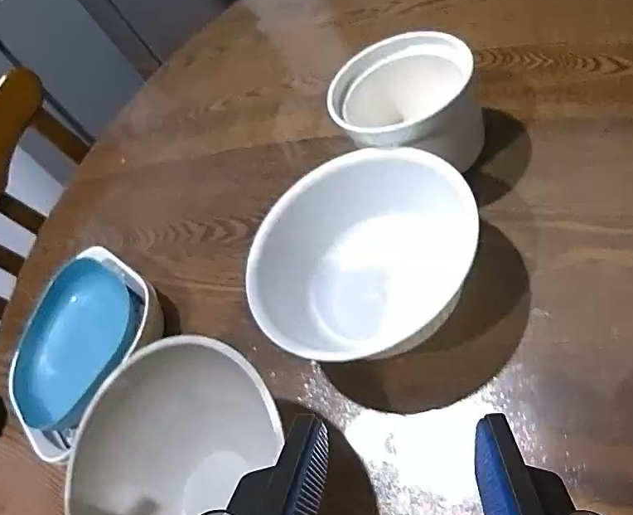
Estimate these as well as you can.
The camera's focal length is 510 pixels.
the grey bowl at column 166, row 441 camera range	10.3 inches
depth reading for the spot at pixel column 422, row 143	9.9 inches
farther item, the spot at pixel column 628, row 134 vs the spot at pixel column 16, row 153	The spot at pixel column 16, row 153
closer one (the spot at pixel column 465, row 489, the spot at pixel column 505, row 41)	The spot at pixel column 465, row 489
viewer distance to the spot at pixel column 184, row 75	21.9 inches
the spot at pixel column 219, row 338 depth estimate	12.1 inches
